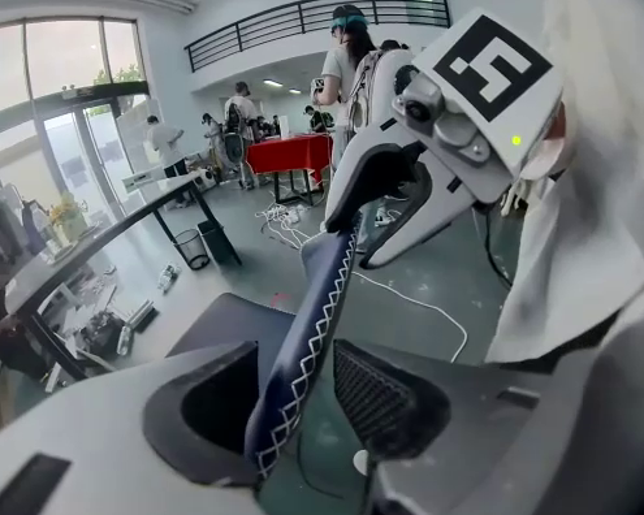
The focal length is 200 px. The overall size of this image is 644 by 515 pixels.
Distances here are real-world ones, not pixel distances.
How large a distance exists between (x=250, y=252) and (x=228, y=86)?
6.51 meters

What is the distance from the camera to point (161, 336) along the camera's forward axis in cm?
94.3

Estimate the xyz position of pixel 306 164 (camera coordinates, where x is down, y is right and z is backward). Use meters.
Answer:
(-0.942, -0.142, -1.846)

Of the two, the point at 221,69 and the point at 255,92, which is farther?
the point at 255,92

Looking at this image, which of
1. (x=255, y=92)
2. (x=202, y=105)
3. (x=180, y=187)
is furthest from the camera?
(x=255, y=92)

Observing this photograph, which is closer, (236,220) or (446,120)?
(446,120)

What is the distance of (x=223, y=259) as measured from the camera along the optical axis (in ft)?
4.84

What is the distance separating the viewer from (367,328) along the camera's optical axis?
1.00 meters

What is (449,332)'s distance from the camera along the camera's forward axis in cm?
93.3

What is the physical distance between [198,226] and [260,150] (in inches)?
40.36

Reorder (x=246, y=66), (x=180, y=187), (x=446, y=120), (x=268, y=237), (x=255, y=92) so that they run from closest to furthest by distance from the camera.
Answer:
(x=446, y=120) < (x=180, y=187) < (x=268, y=237) < (x=246, y=66) < (x=255, y=92)

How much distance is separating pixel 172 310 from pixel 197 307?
0.20m

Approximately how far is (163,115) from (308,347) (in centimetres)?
537.5

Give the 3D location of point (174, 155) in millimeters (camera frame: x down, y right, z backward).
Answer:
(-1500, -2131, -2159)

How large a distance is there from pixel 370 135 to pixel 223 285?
1.39 metres

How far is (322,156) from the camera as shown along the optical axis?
1.97 meters

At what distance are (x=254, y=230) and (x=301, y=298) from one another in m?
1.02

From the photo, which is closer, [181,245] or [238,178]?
[181,245]

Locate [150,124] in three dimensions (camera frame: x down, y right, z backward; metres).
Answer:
(-1.923, -2.428, -1.793)

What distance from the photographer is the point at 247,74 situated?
3.38 meters

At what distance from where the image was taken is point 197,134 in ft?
12.55

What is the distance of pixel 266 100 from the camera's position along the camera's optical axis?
5.17m

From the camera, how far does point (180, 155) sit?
87.98 inches
